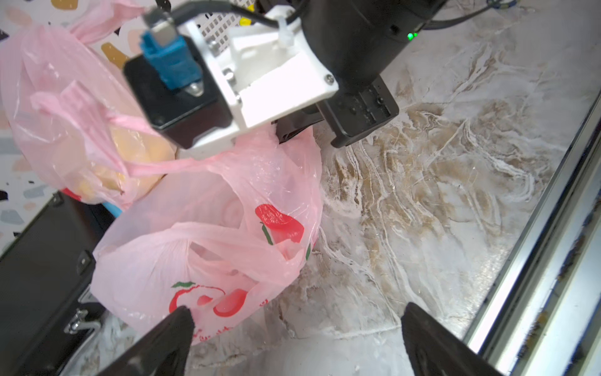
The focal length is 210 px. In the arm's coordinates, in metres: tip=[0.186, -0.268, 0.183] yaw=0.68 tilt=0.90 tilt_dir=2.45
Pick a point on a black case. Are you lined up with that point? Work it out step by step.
Black case: pixel (47, 264)
Where the gripper would land if lowered straight down: (332, 300)
Offset right in the picture ≈ -0.403 m
Offset up in the picture ≈ 0.044 m
Picture right, in the arm's axes = (cos(yaw), sin(yaw)) = (cos(0.68), sin(0.68)) = (0.778, 0.629)
Picture up, in the arm's axes = (-sin(yaw), cos(yaw)) = (-0.629, 0.778)
Move = offset right · picture right + offset up · picture up = -0.403 · (0.778, 0.629) + 0.044 · (-0.629, 0.778) = (-0.341, -0.219) m
Target = tip + move = (0.186, -0.268) + (-0.341, -0.219) = (-0.155, -0.487) m
Distance to move = √((-0.341)² + (-0.219)²) = 0.405 m
Lined up (within 0.02 m)? 0.405 ≥ 0.02, so no
